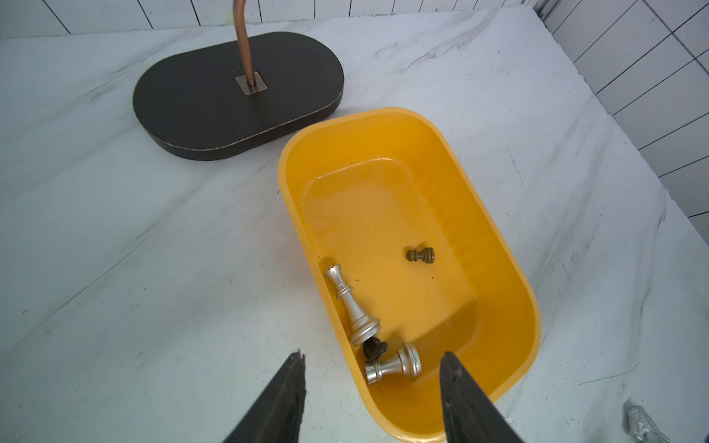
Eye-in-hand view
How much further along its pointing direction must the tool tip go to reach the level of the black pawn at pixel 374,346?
That'd be 80 millimetres.
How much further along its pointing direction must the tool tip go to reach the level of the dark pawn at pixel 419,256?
That'd be 151 millimetres.
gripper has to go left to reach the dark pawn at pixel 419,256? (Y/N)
N
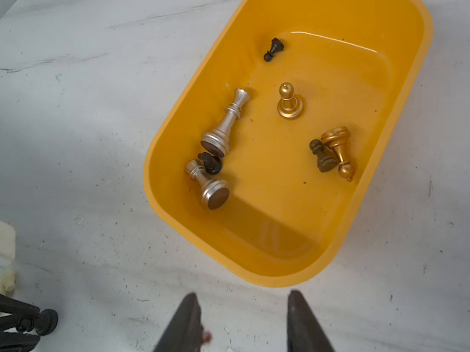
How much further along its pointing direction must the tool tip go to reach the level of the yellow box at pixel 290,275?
That'd be 61 millimetres.
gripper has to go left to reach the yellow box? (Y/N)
N
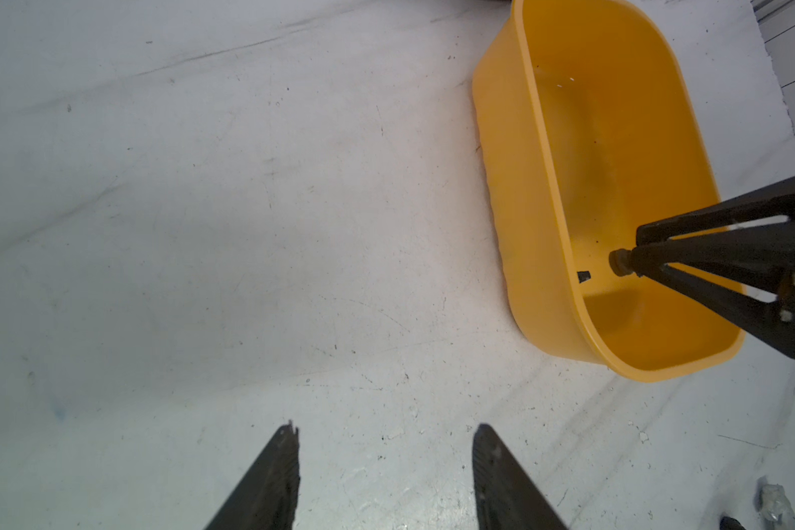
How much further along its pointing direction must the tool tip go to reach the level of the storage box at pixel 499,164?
That'd be 158 millimetres.
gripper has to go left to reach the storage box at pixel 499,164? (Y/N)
N
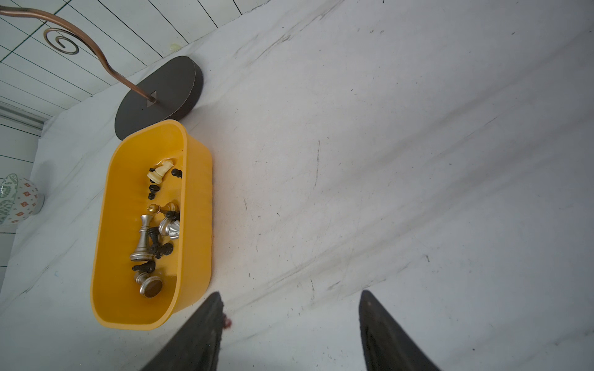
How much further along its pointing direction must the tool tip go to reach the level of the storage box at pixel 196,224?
That'd be 150 millimetres.
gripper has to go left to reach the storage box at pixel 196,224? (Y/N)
Y
